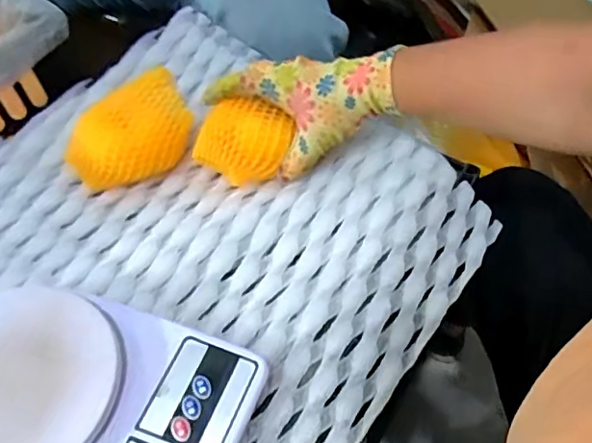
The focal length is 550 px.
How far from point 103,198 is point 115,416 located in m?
0.217

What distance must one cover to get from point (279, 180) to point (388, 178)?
0.095m

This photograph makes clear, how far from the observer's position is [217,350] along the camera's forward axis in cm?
39.0

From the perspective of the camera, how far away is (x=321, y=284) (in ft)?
1.437

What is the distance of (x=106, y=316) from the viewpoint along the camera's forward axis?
39.6cm

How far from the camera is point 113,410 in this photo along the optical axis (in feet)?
1.179

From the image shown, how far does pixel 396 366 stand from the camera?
1.323ft

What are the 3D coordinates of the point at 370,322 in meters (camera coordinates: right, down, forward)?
(0.058, 0.078, 0.420)

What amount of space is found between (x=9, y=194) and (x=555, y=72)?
455mm

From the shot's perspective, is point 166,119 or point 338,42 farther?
point 338,42

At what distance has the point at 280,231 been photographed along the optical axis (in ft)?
1.549

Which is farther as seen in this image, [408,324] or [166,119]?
[166,119]

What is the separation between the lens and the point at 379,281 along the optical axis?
436mm

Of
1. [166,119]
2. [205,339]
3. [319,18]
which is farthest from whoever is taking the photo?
[319,18]

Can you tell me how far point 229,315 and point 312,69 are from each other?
21.2cm

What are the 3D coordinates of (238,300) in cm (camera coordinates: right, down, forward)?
(-4.4, 6.2, 43.9)

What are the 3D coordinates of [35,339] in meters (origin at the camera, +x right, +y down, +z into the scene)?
(-0.165, 0.077, 0.376)

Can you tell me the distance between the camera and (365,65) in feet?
1.485

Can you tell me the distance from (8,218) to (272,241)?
22.3 cm

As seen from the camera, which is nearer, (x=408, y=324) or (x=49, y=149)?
(x=408, y=324)

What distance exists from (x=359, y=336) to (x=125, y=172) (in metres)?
0.241

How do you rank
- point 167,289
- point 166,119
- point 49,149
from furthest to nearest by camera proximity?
point 49,149 → point 166,119 → point 167,289

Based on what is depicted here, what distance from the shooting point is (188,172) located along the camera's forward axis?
531mm
